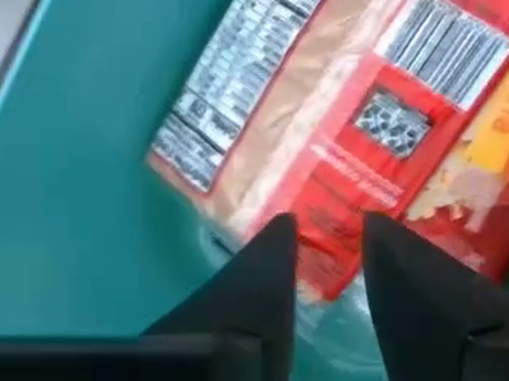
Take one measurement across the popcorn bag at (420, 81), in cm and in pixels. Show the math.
Real size ≈ 4.2 cm
Edge pixels: (373, 46), (471, 118)
Size in the image = √((471 - 373)² + (118 - 46)²) = 122 px
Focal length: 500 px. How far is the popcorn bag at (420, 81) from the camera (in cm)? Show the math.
Distance = focal length · real size / size in the image = 500 · 4.2 / 122 = 17.2 cm
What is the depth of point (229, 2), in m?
0.221
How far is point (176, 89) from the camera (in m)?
0.225
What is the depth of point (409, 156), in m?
0.173
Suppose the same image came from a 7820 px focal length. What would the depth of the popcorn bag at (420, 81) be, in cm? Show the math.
Distance = focal length · real size / size in the image = 7820 · 4.2 / 122 = 269.2 cm
